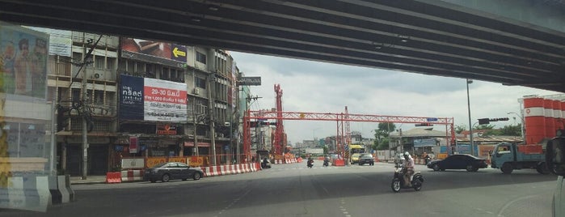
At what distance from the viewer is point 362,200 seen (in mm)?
15406

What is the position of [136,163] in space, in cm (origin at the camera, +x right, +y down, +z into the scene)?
(-1099, 416, 3506)

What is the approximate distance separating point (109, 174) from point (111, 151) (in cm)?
1064

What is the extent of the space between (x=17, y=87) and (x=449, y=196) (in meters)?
14.2

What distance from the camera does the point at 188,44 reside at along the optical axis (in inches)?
969

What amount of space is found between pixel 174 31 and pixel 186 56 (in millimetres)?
28497

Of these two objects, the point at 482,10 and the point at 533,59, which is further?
the point at 533,59

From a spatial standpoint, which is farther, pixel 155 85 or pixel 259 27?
pixel 155 85

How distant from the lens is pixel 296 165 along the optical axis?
71.2 meters

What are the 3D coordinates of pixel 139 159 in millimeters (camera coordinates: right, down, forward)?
(-10819, 3820, 35281)

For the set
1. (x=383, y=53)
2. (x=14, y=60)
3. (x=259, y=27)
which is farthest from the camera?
(x=383, y=53)

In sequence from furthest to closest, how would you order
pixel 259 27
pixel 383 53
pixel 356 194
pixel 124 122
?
pixel 124 122
pixel 383 53
pixel 259 27
pixel 356 194

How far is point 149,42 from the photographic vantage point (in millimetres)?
46000

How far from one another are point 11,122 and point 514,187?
1893cm

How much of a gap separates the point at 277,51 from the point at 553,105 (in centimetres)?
2429

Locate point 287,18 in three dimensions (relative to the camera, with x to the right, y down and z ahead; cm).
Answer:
(20, -367, 1902)

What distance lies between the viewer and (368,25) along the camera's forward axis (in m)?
20.8

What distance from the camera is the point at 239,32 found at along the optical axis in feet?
71.2

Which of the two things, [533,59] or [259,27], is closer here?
[259,27]

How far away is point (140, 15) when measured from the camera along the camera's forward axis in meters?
19.1

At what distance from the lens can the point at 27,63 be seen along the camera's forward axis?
13.4m

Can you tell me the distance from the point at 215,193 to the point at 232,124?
40049 millimetres

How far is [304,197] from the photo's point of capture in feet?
55.8
